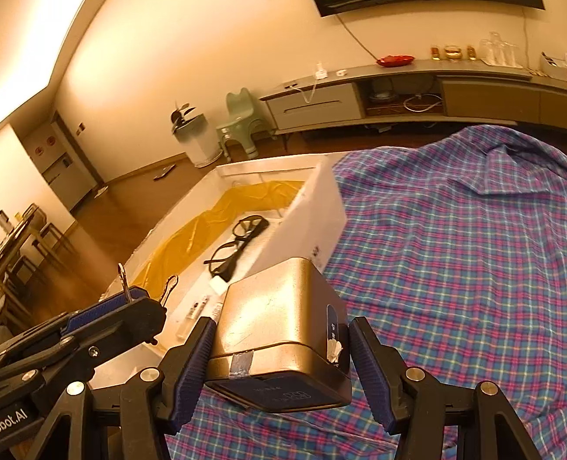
| camera-to-point at (100, 203) distance | 3.5 m |
| the point at (257, 125) observed depth | 2.1 m |
| the point at (502, 177) depth value | 0.3 m |
